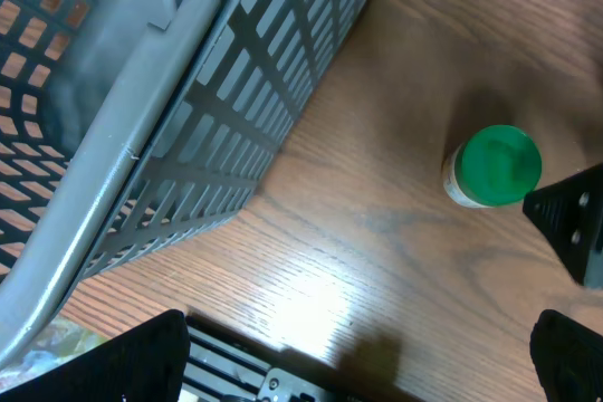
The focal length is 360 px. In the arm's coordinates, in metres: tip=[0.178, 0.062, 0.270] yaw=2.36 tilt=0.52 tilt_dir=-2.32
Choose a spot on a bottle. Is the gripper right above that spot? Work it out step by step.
Bottle: at (494, 165)
Going straight down, the gripper lands at: (360, 250)
Gap right in the picture ≈ 0.108 m
Gap up in the picture ≈ 0.076 m
Picture right, in the arm's axes = (cos(yaw), sin(yaw)) = (cos(2.36), sin(2.36)) = (-0.710, 0.704)
Picture up, in the arm's axes = (-sin(yaw), cos(yaw)) = (-0.704, -0.710)
Move = gap right × picture right + gap up × picture up = 0.108 × (-0.710, 0.704) + 0.076 × (-0.704, -0.710) = (-0.130, 0.022) m
Target = tip + move = (0.178, 0.062) + (-0.130, 0.022) = (0.048, 0.084) m
Distance to move = √((-0.130)² + 0.022²) = 0.132 m
Lined up (within 0.02 m)? 0.132 ≥ 0.02, so no
